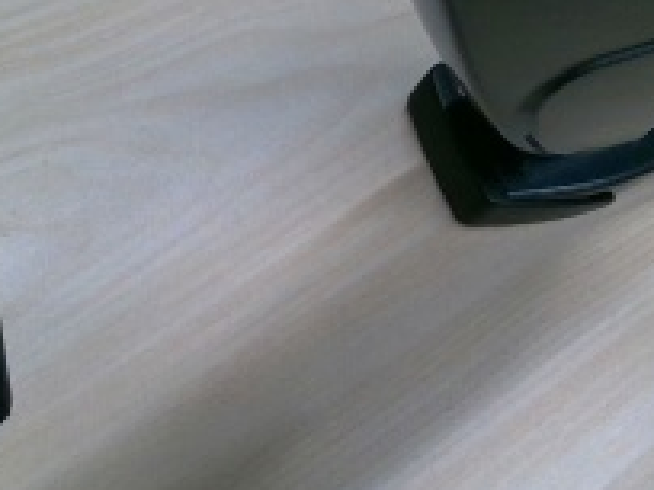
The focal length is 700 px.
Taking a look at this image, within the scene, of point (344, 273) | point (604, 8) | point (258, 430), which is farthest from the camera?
point (344, 273)

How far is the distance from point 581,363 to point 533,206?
4.5cm

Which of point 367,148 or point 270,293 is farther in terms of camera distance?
point 367,148

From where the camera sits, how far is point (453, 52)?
0.109 m

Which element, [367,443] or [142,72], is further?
[142,72]

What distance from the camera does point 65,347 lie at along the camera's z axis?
6.33 inches

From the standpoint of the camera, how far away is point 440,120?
0.644 feet

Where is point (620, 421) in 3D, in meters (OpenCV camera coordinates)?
(0.079, 0.048, 0.188)

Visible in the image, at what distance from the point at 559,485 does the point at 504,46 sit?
0.120 meters

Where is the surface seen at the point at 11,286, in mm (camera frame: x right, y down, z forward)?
(-76, 10, 163)

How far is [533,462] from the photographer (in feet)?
0.584

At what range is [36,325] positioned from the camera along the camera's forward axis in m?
0.161

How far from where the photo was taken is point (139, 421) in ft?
0.520

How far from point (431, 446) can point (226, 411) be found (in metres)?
0.052

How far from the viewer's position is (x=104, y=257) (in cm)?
17.1

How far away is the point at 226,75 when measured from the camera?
7.80 inches

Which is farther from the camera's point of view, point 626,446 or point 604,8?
point 626,446

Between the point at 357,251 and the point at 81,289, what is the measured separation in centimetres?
7.2

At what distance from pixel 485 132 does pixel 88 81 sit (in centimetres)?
10.9

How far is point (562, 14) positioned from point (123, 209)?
0.116 metres

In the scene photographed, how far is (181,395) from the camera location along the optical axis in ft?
0.535

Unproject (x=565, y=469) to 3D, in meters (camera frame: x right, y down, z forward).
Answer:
(0.061, 0.058, 0.179)

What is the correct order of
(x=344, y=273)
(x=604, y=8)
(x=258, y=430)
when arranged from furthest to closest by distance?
(x=344, y=273) → (x=258, y=430) → (x=604, y=8)
